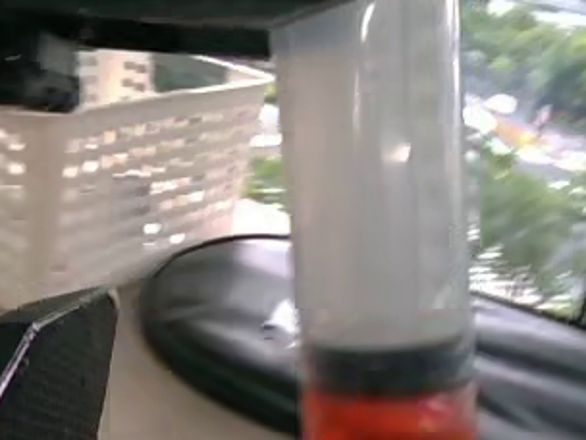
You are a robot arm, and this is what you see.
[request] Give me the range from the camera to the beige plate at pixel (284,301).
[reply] Beige plate not found
